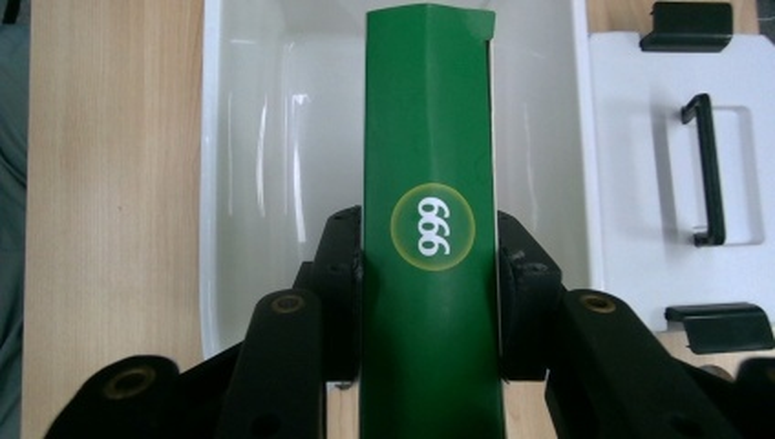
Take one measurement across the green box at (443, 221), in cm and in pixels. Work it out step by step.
Physical span ≈ 2.8 cm
Edge pixels: (364, 221), (494, 221)
Apparent span = 494 − 364 = 130 px
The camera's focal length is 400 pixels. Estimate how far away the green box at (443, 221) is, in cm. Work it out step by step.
Depth = focal length × physical span ÷ apparent span = 400 × 2.8 ÷ 130 = 8.6 cm
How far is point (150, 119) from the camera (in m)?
0.293
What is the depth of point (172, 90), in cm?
29.6
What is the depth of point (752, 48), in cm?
31.1
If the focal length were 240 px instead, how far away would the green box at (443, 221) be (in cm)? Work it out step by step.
Depth = focal length × physical span ÷ apparent span = 240 × 2.8 ÷ 130 = 5.2 cm
